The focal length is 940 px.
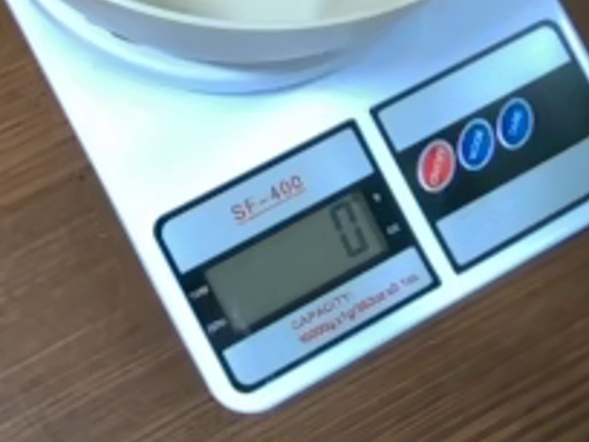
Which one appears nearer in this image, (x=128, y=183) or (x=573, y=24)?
(x=128, y=183)

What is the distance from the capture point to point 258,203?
27.0 cm

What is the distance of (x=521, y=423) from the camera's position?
289mm

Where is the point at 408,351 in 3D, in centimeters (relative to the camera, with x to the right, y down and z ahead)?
(3.5, 3.9, 28.9)

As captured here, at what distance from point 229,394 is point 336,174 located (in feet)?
0.229

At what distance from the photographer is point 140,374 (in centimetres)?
27.9

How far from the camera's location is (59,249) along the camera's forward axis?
0.283 metres

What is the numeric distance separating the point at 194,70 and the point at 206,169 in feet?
0.095

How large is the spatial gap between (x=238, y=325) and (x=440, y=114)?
87mm

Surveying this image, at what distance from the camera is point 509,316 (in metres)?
0.295

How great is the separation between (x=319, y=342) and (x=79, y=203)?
3.33 inches

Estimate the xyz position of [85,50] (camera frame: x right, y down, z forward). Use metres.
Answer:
(-0.062, -0.050, 0.272)

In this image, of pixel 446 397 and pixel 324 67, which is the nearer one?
pixel 324 67

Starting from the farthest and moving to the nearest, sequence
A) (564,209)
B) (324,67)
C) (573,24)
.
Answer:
(573,24) → (564,209) → (324,67)

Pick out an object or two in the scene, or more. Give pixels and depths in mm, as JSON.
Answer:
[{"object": "white scale", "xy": [347, 241], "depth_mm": 274}]

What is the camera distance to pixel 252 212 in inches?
10.63

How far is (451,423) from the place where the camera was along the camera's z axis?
287 mm

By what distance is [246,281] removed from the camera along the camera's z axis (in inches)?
10.54
